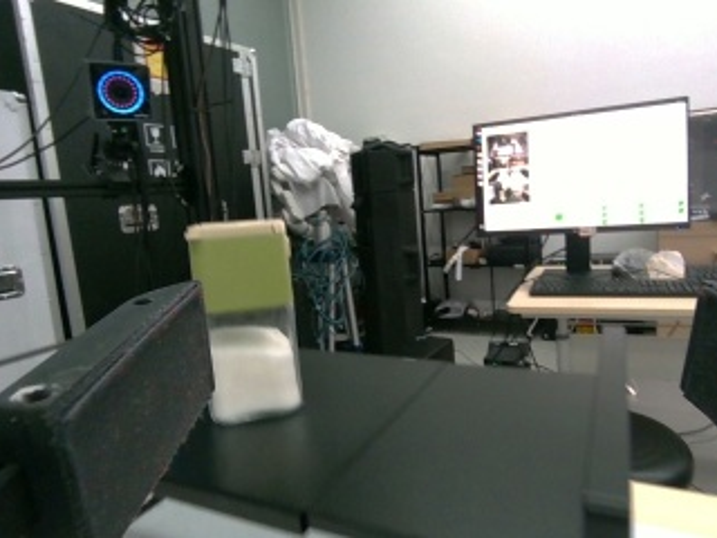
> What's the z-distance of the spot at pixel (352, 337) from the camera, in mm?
2595 millimeters
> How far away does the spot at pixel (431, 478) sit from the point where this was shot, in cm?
23.7 centimeters
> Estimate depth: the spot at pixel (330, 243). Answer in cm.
253.3 centimeters
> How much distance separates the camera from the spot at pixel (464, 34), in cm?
304.7 centimeters
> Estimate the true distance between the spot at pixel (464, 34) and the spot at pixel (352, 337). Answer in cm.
203.8 centimeters
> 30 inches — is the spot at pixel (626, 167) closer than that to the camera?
Nope
